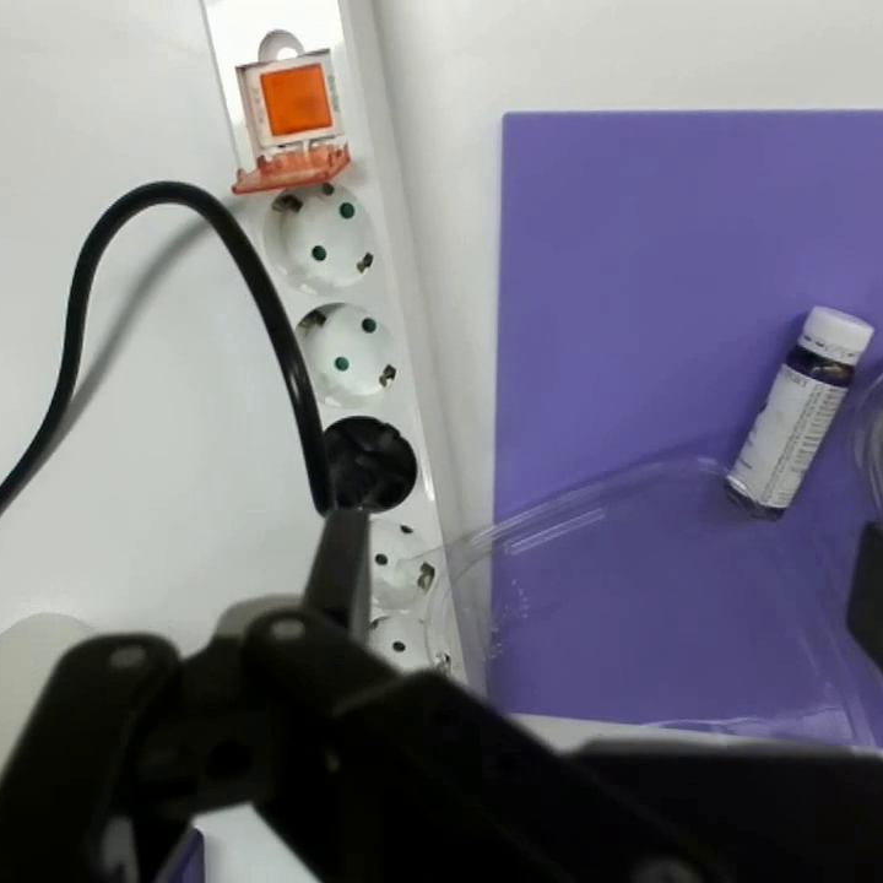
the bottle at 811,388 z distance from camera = 0.32 meters.
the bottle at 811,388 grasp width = 0.02 meters.
